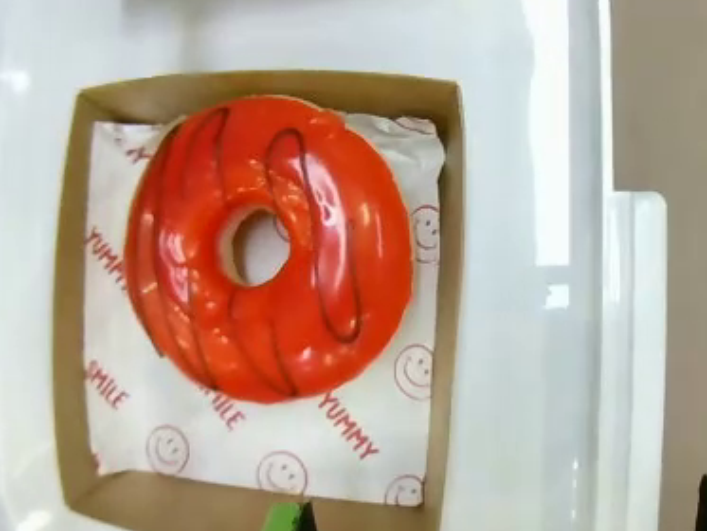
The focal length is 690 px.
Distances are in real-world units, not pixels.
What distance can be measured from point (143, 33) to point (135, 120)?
0.045 m

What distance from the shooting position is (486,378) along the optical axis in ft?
0.703

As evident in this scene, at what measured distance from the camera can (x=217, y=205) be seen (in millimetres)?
199

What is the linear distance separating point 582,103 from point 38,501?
0.858 feet

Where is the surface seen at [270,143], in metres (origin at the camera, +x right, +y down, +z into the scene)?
(-0.024, -0.035, 0.192)

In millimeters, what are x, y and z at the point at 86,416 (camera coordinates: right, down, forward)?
(-97, 52, 230)

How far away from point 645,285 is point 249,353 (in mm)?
115

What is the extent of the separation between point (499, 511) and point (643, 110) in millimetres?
142

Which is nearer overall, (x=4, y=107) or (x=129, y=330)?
(x=129, y=330)

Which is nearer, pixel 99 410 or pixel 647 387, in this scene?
pixel 647 387

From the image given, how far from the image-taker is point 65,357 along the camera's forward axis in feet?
0.735

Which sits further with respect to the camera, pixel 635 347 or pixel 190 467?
pixel 190 467

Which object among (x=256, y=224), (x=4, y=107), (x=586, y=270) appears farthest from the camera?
(x=4, y=107)

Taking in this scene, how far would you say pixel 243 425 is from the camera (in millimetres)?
233

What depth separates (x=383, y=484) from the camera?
0.222 meters

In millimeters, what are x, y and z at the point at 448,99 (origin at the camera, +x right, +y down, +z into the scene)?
(27, -48, 195)

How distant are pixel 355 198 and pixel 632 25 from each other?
11.5cm

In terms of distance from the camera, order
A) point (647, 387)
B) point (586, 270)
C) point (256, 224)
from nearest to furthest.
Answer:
point (647, 387)
point (586, 270)
point (256, 224)

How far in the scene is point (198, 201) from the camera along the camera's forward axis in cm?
19.8

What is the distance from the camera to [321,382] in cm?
19.8

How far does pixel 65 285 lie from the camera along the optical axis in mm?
223

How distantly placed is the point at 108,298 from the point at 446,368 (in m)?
0.119

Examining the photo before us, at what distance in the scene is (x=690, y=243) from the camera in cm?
20.6
